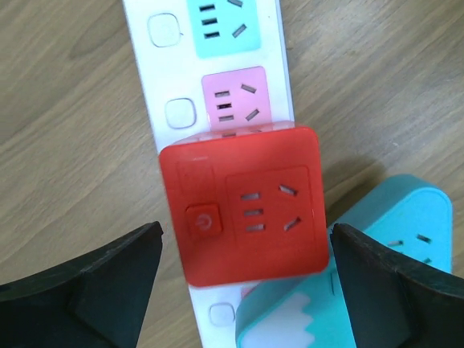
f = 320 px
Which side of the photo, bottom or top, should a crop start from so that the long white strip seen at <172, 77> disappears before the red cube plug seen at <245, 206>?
top
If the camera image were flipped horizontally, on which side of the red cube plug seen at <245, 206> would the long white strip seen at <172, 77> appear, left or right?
right
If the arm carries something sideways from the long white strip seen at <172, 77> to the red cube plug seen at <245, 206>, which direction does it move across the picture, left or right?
right
